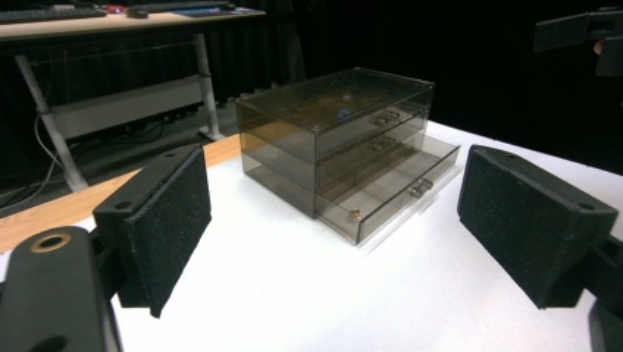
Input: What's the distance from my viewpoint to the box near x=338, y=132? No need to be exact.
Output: 323 mm
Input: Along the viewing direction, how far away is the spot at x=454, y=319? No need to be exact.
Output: 252 mm
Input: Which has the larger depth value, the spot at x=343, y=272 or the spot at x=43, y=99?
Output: The spot at x=43, y=99
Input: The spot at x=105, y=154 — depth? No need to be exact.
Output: 1861 mm
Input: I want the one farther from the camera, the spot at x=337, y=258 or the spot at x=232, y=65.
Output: The spot at x=232, y=65
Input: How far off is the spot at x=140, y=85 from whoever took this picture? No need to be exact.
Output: 1966 mm
